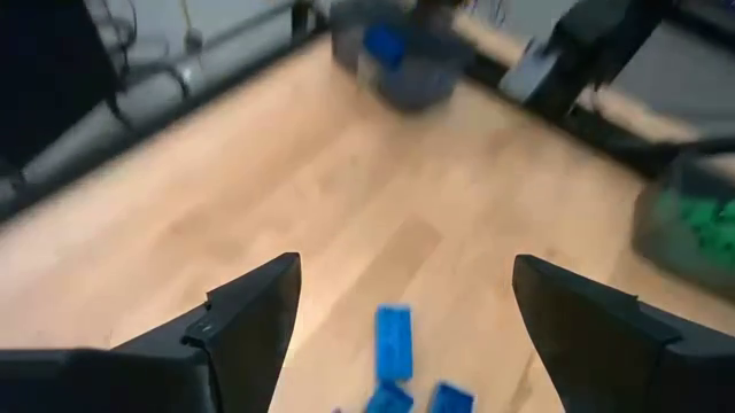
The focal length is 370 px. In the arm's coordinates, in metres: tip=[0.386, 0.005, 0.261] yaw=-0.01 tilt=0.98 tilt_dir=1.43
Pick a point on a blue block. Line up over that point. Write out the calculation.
Blue block: at (392, 342)
Going straight down, the gripper lands at: (325, 406)
Error right in the image ≈ 0.057 m
Error up in the image ≈ 0.053 m
Image right, in the arm's axes = (cos(yaw), sin(yaw)) = (cos(-0.01), sin(-0.01)) = (1.000, -0.010)
Image up, in the arm's axes = (-sin(yaw), cos(yaw)) = (0.010, 1.000)
Move = error right × image right + error up × image up = 0.057 × (1.000, -0.010) + 0.053 × (0.010, 1.000) = (0.058, 0.052) m
Target = tip + move = (0.386, 0.005) + (0.058, 0.052) = (0.444, 0.057) m
Distance to move = √(0.058² + 0.052²) = 0.078 m
Lined up before moving (within 0.02 m)? 0.078 ≥ 0.02, so no
